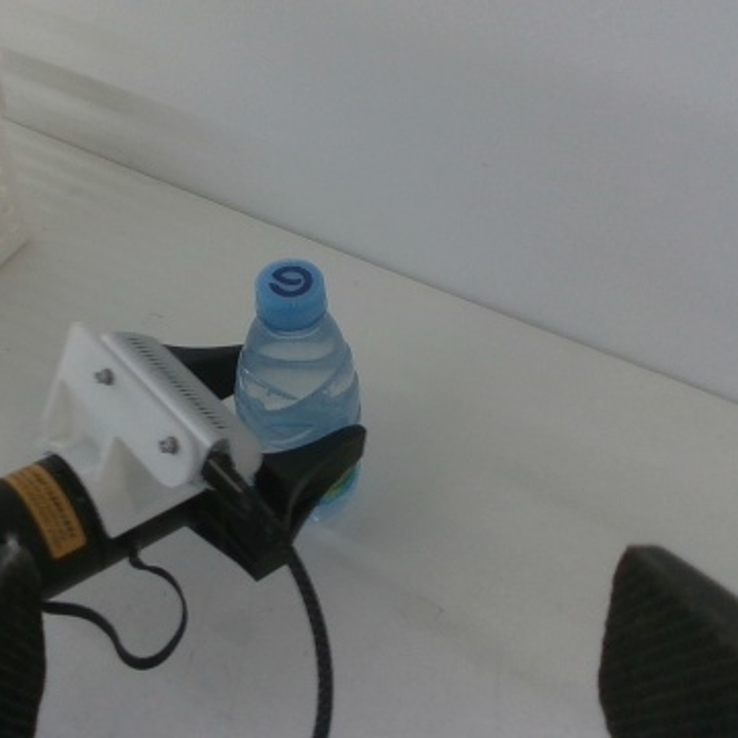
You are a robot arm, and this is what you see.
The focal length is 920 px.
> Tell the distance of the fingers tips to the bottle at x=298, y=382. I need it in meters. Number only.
0.314
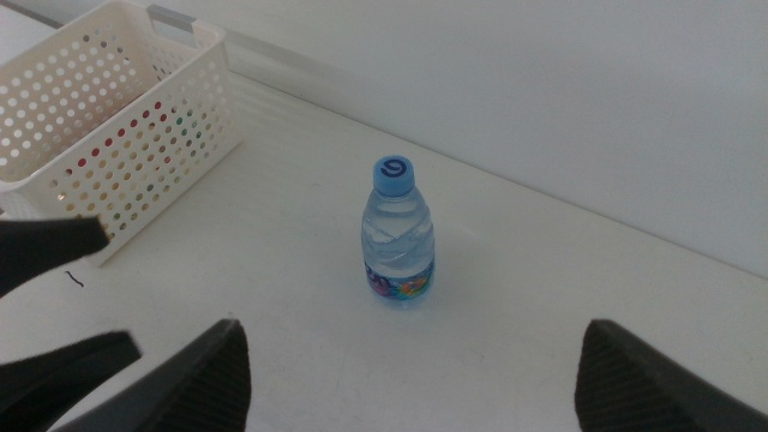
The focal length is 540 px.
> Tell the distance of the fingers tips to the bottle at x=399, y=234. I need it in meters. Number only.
0.322
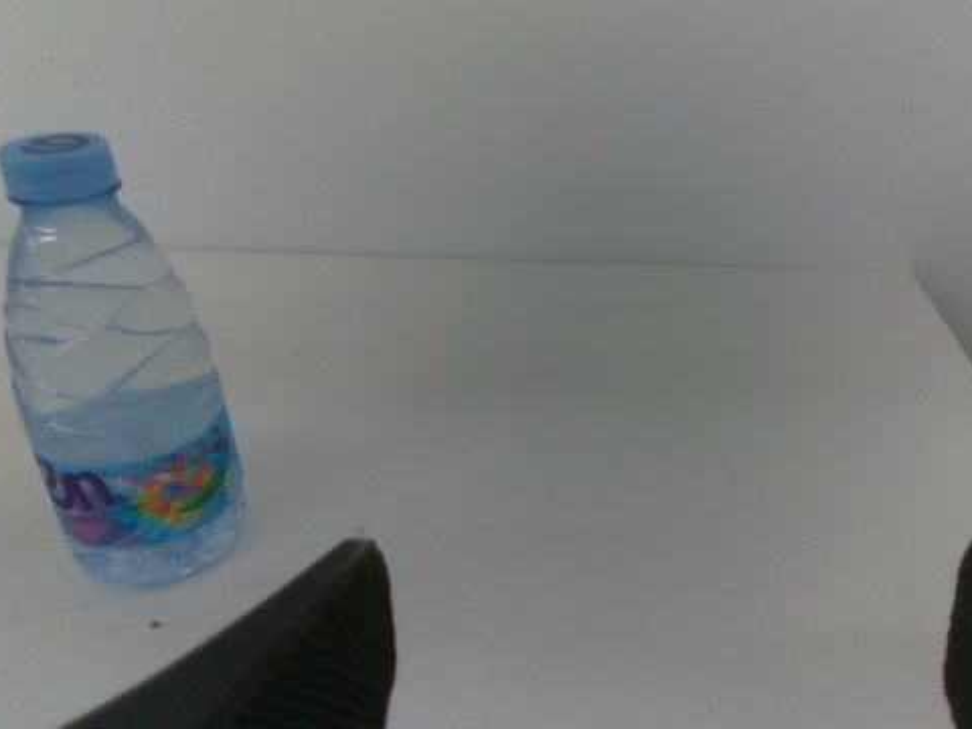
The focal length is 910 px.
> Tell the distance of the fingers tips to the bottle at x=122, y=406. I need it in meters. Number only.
0.260
